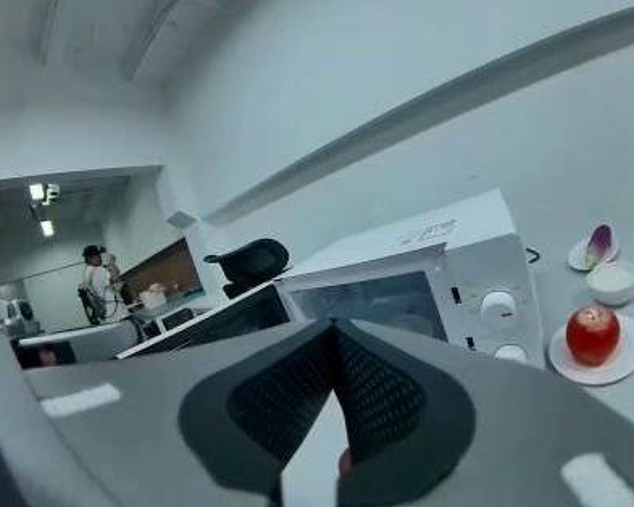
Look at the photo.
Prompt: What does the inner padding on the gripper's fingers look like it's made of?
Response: It looks like black, textured rubber or a similar soft plastic.

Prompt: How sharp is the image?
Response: Fairly soft and slightly blurry

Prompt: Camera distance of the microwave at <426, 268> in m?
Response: Looks like 0.30 m.

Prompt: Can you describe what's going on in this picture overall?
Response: A gripper with two dark, textured fingers reaches over a pale surface toward a white microwave. To the right are white dishes, one holding a red apple and another a purple-and-white vegetable. In the background, a person stands in a room with pale walls and ceiling lights.

